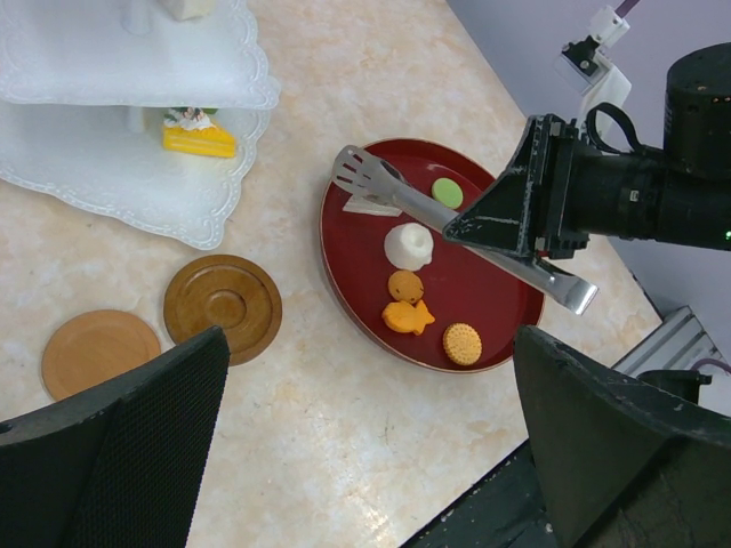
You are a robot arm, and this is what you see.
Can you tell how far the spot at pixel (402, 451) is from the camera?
49.3 cm
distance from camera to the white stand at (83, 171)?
46.9 cm
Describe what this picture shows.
A black robot arm holds metal tongs over a round red tray of small food-like items on a marbled table, with two round brown discs and a white tiered stand nearby and dark gripper fingers at the bottom edge.
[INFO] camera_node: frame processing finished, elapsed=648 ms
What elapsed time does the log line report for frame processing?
The log line reports 648 ms.
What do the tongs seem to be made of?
They seem to be made of shiny metal.
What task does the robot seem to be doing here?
A robot arm seems to be using tongs to serve or move small food-like items.
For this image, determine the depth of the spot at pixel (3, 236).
42.7 cm
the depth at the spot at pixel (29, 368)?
39.7 cm
